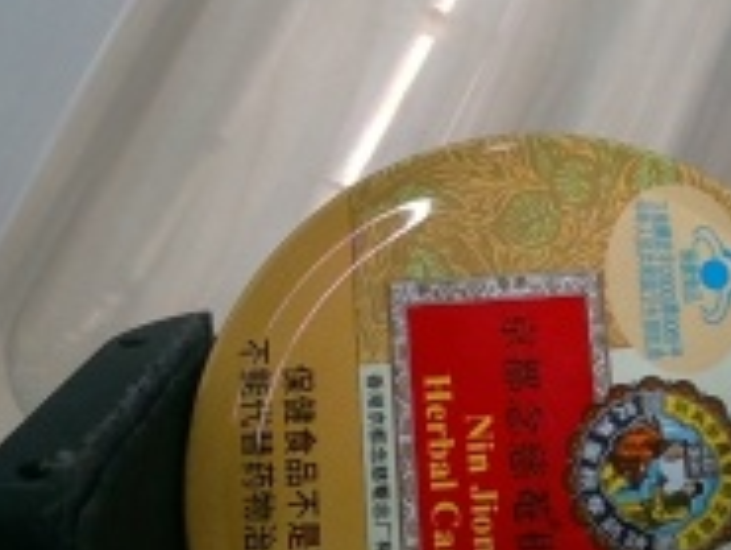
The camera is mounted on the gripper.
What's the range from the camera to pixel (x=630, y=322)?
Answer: 7.8 cm.
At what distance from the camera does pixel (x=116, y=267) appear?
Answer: 22.7 cm.
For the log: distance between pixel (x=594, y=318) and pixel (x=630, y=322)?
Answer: 0.3 cm.
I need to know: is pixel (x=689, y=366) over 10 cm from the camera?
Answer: Nope.
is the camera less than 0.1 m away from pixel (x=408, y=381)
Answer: Yep.
